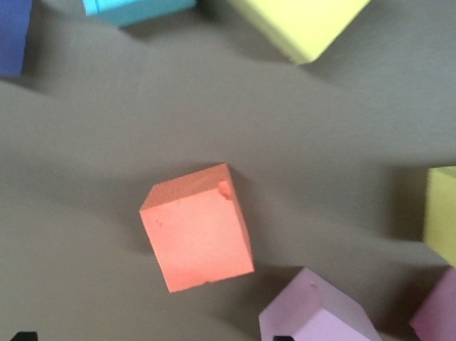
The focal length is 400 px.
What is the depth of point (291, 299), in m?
0.31
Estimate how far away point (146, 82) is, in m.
0.29
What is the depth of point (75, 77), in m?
0.29
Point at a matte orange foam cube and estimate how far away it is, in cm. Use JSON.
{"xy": [198, 225], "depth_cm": 25.3}
